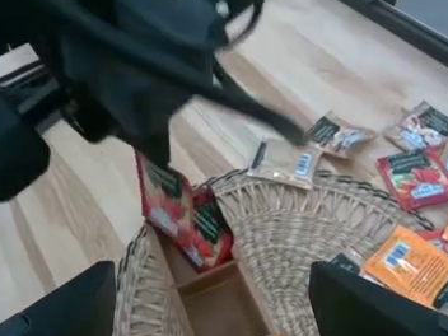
Looking through the camera, the red strawberry sachet seen at (419,181) is about 46.3 centimetres away.
The real-world width of the red strawberry sachet seen at (419,181) is close to 6.7 centimetres.
